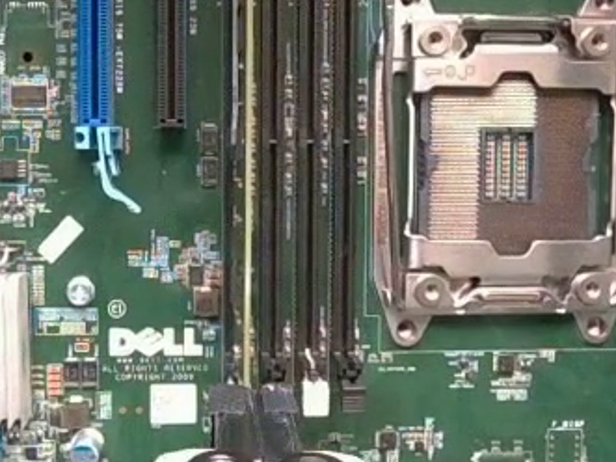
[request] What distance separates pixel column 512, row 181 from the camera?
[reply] Relative to the camera, pixel column 512, row 181 sits at a depth of 21.8 centimeters.
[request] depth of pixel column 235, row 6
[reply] The depth of pixel column 235, row 6 is 18.7 centimeters.
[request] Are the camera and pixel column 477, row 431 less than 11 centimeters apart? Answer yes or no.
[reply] no
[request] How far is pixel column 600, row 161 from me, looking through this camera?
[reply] Along the camera's viewing axis, pixel column 600, row 161 is 22.2 centimeters out.
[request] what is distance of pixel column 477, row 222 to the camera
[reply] Pixel column 477, row 222 lies at roughly 21.6 centimeters from the camera.
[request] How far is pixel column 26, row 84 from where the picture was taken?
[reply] The image puts pixel column 26, row 84 at a depth of 19.3 centimeters.
